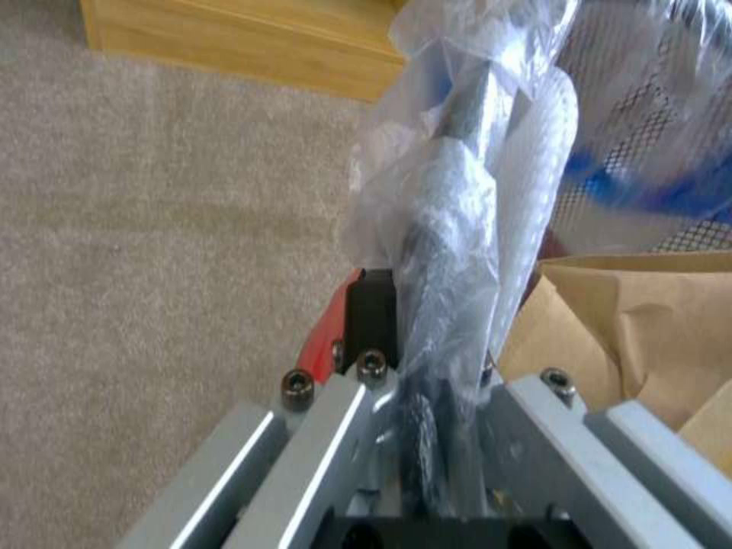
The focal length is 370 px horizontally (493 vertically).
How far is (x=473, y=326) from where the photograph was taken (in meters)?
0.104

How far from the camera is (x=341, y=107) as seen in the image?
2.392 feet

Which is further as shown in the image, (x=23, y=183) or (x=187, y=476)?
(x=23, y=183)

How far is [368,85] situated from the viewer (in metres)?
0.743

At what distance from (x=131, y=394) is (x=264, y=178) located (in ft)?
0.983

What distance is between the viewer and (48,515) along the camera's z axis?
33.6 cm

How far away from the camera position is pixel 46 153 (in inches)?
18.93

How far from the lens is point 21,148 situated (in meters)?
0.472

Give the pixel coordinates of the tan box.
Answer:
(634,320)

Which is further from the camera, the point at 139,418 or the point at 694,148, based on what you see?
the point at 139,418

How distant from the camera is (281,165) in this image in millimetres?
613

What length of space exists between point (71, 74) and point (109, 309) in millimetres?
308

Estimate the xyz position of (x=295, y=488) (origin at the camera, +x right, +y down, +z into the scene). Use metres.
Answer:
(-0.013, 0.029, 0.068)

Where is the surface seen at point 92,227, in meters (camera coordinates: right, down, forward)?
(-0.340, -0.043, 0.462)

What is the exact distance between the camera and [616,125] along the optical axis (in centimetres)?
18.7

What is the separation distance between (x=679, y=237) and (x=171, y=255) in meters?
0.507

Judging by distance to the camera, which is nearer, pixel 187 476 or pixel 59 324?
pixel 187 476

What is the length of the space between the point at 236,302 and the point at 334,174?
0.821ft
